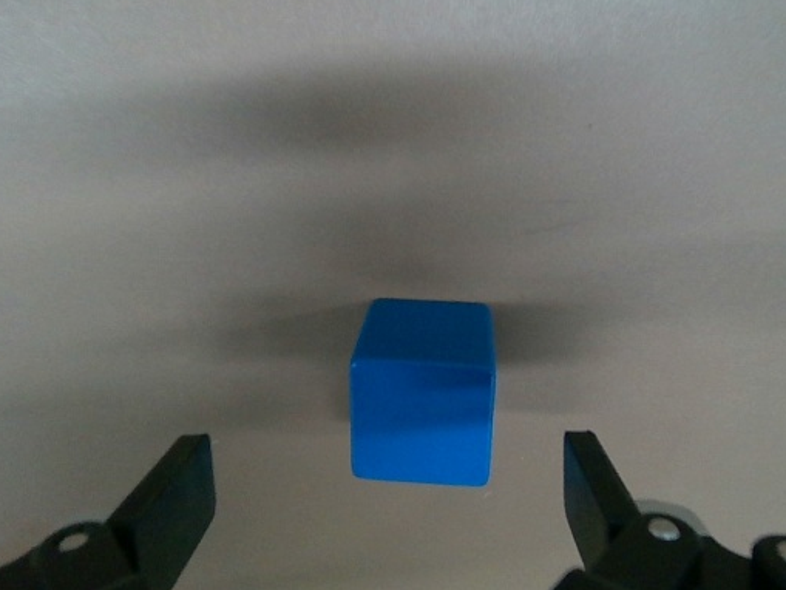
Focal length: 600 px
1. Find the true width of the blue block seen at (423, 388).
51 millimeters.
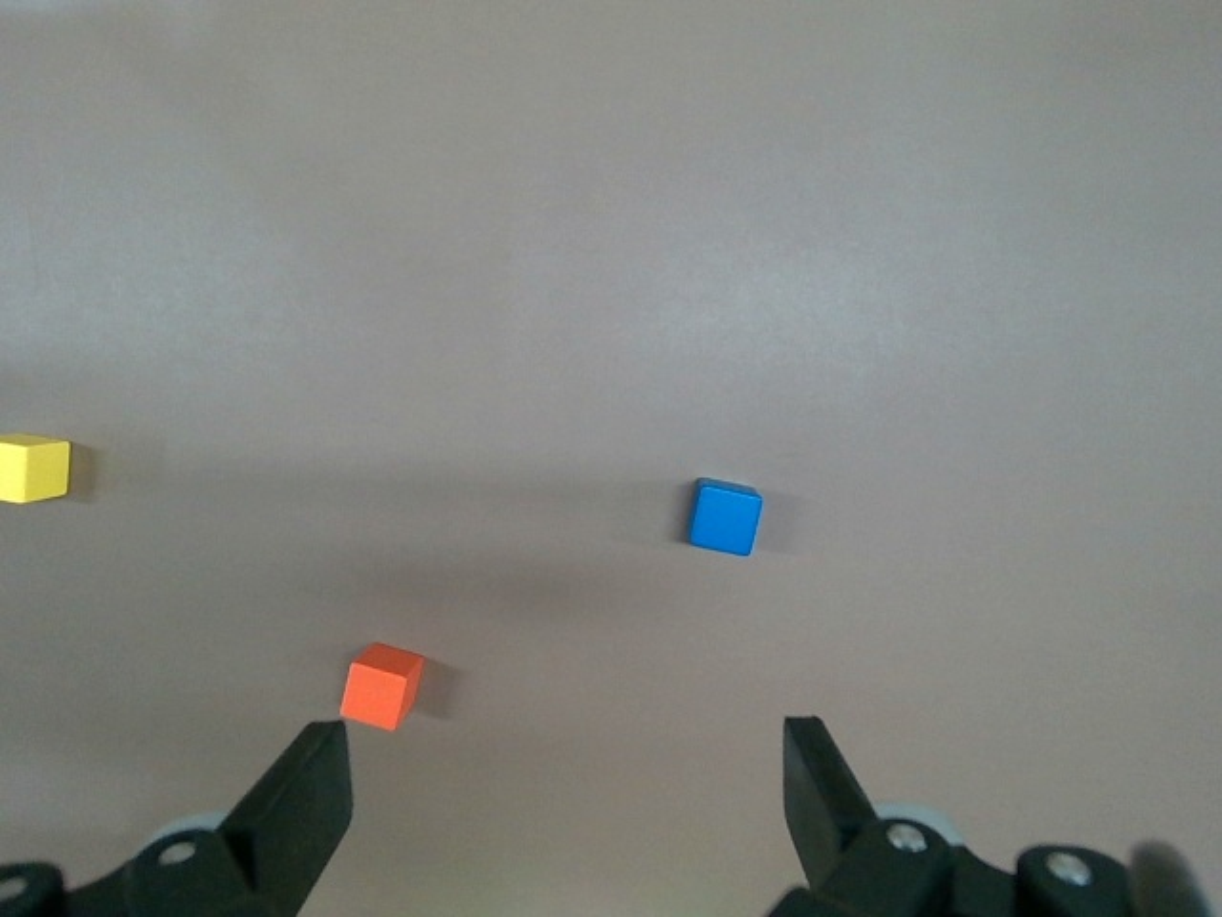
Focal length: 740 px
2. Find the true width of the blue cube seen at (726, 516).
54 millimeters.
